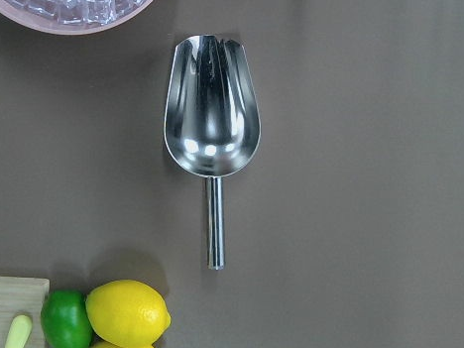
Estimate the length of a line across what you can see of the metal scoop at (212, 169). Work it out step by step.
Physical span ≈ 23.7 cm
Opposite edges: (212, 36), (212, 268)
Span in pixels = 268 − 36 = 232 px
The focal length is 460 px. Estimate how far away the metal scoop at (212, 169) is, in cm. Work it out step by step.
Distance = focal length × physical span ÷ span in pixels = 460 × 23.7 ÷ 232 = 47.0 cm
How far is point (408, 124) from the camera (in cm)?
50.9
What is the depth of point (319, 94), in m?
0.50
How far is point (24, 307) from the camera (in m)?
0.50
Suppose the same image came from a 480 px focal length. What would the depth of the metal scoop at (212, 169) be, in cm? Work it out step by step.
Distance = focal length × physical span ÷ span in pixels = 480 × 23.7 ÷ 232 = 49.0 cm
